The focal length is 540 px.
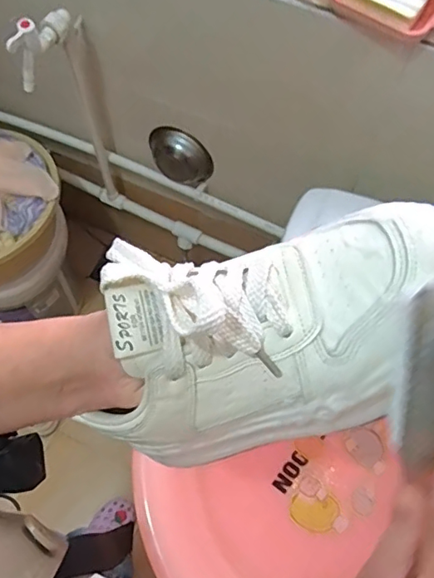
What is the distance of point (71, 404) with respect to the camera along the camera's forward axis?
0.300 meters

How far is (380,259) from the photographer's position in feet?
0.861

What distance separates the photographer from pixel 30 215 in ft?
3.375

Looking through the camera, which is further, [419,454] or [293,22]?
[293,22]

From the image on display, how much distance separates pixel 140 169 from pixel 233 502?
0.768 m

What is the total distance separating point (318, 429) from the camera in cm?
30.2

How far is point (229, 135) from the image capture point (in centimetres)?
128.6

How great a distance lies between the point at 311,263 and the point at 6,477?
218 millimetres

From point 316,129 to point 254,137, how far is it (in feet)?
0.469

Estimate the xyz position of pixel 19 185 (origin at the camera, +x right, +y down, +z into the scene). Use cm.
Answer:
(-37.5, -19.4, 102.6)

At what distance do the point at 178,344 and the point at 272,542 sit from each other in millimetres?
374

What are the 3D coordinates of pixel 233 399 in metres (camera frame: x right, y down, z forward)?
(0.009, 0.060, 0.288)

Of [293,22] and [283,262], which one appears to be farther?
[293,22]

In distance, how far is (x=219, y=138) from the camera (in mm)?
1292

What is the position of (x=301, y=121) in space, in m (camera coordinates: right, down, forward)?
(0.184, -0.365, 1.220)

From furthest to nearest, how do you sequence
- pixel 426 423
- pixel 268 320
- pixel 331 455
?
1. pixel 331 455
2. pixel 268 320
3. pixel 426 423

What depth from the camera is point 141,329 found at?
26.6 centimetres

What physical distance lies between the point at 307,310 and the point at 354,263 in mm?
32

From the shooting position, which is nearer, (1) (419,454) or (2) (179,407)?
(1) (419,454)

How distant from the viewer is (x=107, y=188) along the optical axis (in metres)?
1.247

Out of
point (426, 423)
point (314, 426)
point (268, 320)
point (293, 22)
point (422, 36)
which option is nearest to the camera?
point (426, 423)

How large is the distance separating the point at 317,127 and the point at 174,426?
1033mm

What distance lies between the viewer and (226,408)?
0.958 ft
